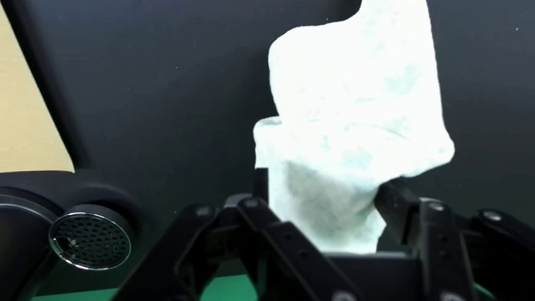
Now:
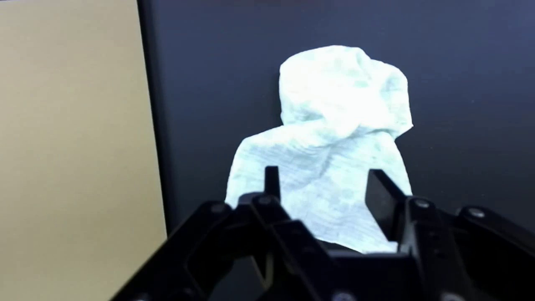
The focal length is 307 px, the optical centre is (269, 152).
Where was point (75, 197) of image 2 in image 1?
out of view
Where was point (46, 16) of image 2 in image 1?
out of view
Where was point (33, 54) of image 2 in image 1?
out of view
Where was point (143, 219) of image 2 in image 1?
out of view
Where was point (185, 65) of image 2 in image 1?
out of view
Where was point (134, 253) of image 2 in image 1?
out of view
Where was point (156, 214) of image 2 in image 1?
out of view
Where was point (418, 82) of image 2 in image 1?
out of view
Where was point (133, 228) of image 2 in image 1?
out of view
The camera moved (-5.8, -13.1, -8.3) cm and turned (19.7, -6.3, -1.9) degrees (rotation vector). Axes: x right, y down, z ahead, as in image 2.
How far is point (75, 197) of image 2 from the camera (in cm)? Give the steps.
In image 1: out of view, so can't triangulate
Estimated depth ≈ 39.7 cm
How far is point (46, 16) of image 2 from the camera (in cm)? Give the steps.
In image 1: out of view, so can't triangulate
Estimated depth ≈ 36.3 cm
